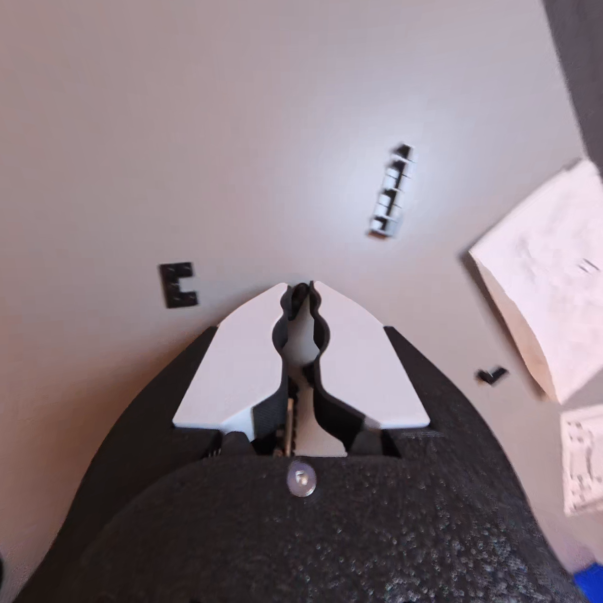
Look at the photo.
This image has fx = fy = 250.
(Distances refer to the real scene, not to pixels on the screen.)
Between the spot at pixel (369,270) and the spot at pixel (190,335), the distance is 11 cm.
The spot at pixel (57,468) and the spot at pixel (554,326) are 33 cm apart.
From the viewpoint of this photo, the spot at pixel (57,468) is 15 cm away.
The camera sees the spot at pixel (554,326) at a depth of 17 cm.
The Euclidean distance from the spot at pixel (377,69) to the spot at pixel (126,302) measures 18 cm.
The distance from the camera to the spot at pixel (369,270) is 15 cm.
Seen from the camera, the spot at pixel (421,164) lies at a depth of 14 cm.
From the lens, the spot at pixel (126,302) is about 14 cm away.
